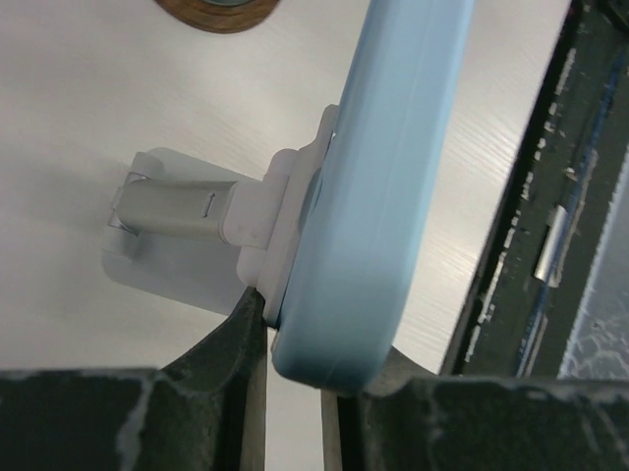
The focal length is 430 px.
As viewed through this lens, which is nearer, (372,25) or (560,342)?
(372,25)

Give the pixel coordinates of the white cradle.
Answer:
[285,211]

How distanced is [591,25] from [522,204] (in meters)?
0.18

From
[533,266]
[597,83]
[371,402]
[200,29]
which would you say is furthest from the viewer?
[597,83]

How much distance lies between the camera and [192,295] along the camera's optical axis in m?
0.24

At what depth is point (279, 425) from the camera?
0.06 m

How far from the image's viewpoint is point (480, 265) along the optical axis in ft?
1.14

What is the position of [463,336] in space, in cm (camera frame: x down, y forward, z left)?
(8.0, 34.1, -11.8)

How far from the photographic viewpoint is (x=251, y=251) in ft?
0.43

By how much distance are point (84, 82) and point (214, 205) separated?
125 millimetres

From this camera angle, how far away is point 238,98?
0.817ft

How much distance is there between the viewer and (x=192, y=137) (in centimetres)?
23.8

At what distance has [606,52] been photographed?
0.40 metres

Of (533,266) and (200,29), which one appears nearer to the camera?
(200,29)

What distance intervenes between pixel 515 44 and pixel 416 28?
33.8 cm

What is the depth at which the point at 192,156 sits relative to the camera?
235mm

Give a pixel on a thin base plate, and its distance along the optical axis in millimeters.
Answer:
(162, 275), 233 millimeters

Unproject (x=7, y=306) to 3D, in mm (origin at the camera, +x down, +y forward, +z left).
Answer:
(35, 201, 150)
